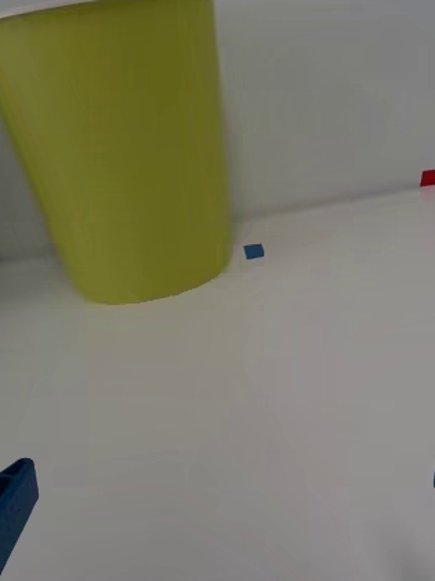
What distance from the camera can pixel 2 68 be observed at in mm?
396

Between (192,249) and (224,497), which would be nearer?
(224,497)

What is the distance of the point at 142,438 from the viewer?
0.306 metres

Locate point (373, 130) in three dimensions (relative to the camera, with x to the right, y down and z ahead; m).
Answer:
(0.175, -0.179, 0.607)

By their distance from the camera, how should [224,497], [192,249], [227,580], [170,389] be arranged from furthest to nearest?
1. [192,249]
2. [170,389]
3. [224,497]
4. [227,580]

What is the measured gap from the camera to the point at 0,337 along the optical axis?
455 mm

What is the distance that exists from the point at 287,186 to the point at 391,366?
342 mm

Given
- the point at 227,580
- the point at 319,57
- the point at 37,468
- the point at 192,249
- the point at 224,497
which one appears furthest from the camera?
the point at 319,57

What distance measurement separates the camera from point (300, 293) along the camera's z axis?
43.9 cm

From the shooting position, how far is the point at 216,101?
456 mm

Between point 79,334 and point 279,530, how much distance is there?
255mm

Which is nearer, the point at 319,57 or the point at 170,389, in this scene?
the point at 170,389

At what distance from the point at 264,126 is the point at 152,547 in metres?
0.468

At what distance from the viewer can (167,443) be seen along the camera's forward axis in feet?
0.980

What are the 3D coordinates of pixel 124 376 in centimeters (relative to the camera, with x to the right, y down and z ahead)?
(-6.3, 5.8, 36.9)

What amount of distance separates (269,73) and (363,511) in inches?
18.36

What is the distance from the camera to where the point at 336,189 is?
63.4 cm

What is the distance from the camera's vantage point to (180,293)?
47.8cm

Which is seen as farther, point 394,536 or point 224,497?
point 224,497

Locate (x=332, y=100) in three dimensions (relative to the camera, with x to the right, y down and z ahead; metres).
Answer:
(0.124, -0.205, 0.587)

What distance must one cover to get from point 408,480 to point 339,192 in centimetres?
44.4

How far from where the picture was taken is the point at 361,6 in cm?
54.8

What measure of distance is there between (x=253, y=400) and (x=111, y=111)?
231 millimetres
